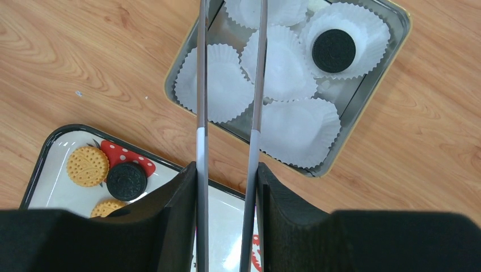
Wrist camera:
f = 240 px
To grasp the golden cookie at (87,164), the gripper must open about 0.049 m.
